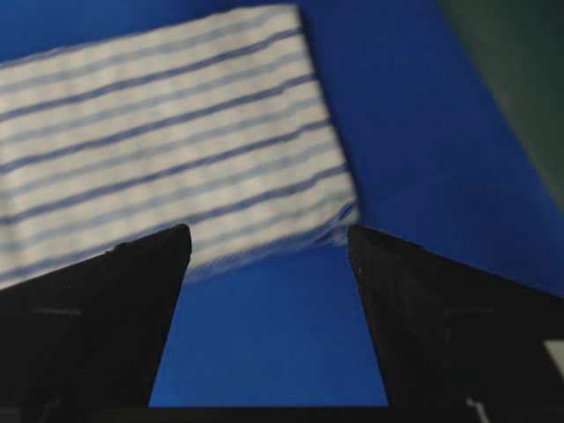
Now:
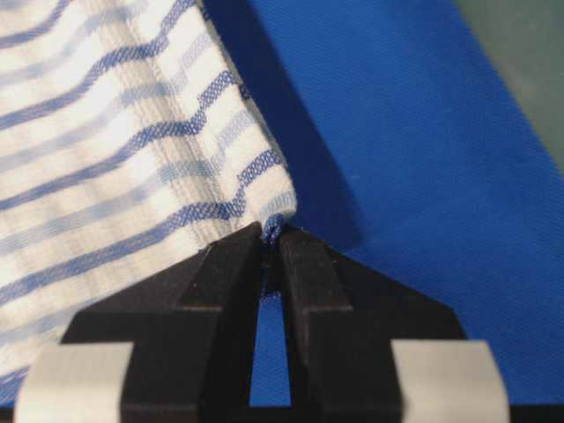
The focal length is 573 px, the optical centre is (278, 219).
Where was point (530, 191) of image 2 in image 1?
[512, 170]
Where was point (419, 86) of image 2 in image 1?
[437, 101]
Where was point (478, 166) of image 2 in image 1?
[477, 154]
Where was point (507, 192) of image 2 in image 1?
[496, 171]
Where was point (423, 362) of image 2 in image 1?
moved
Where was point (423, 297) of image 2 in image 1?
on the gripper
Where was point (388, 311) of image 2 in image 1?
on the gripper
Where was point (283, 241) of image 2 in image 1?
on the gripper
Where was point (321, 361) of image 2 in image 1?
on the gripper
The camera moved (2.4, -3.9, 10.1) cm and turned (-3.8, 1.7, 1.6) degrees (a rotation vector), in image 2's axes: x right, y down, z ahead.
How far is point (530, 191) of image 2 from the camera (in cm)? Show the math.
In image 1: (512, 170)
Lens distortion: small
Corrected for the turn = (512, 170) rotated by (3.8, -1.7, -1.6) degrees = (492, 126)
Parallax in y = 126 − 191 = -65 px
Pixels from centre = 126 − 219 = -93 px
Depth = (focal length × move down − pixels from centre × move ahead) ÷ parallax = (573 × (-3.9) − (-93) × 10.1) ÷ (-65) = (-2234.7 − (-939.3)) ÷ (-65) = -1295.4 ÷ (-65) = 19.9 cm
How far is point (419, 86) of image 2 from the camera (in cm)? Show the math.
In image 1: (437, 101)
Lens distortion: small
Corrected for the turn = (437, 101) rotated by (3.8, -1.7, -1.6) degrees = (417, 58)
Parallax in y = 58 − 86 = -28 px
Pixels from centre = 58 − 219 = -161 px
Depth = (focal length × move down − pixels from centre × move ahead) ÷ parallax = (573 × (-3.9) − (-161) × 10.1) ÷ (-28) = (-2234.7 − (-1626.1)) ÷ (-28) = -608.6 ÷ (-28) = 21.7 cm
